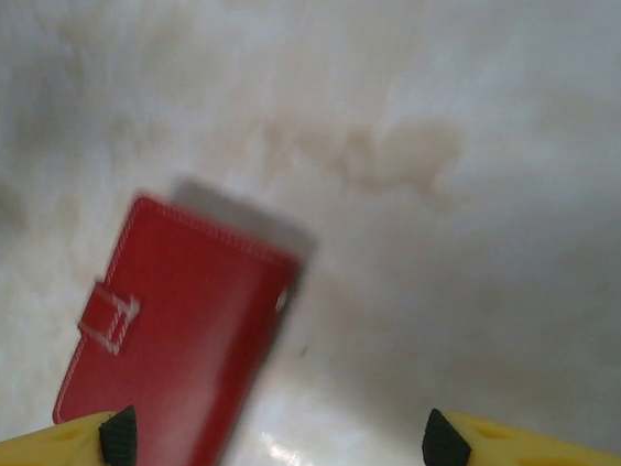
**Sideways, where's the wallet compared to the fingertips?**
3.3 centimetres left

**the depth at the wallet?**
~15.3 centimetres

